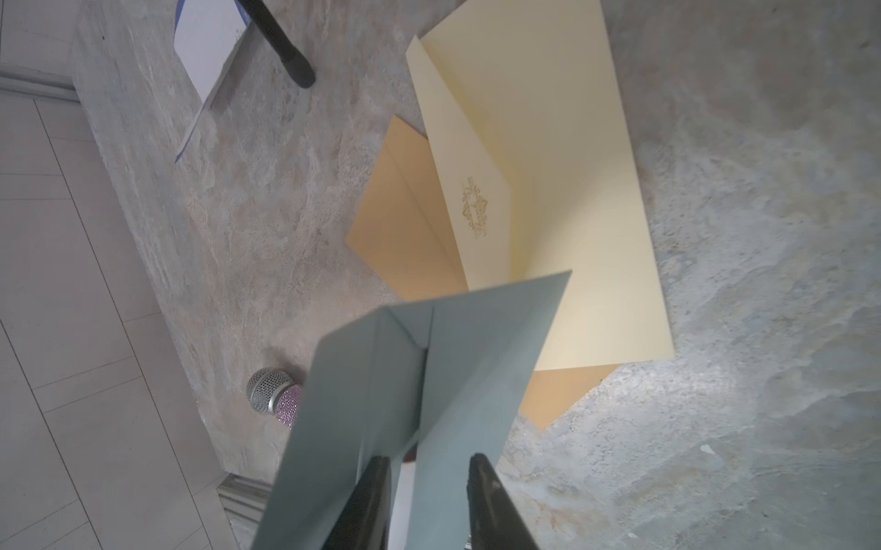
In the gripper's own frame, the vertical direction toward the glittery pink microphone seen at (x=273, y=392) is down.
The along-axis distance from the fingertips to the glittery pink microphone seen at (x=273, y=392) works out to 20.1 centimetres.
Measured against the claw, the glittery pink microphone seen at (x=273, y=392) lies left.
